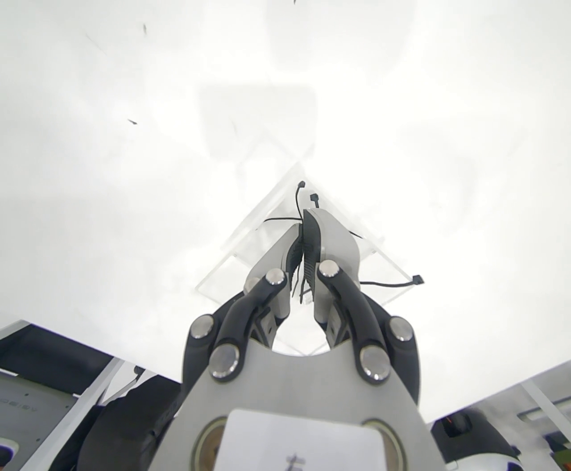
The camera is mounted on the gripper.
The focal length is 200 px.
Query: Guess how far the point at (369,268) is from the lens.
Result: 0.166 metres
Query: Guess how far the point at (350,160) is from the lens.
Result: 0.129 metres
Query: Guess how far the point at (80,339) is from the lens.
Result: 0.200 metres
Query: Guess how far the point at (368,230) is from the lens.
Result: 0.151 metres
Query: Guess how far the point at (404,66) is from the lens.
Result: 0.107 metres
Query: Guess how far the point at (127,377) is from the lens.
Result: 1.215 metres
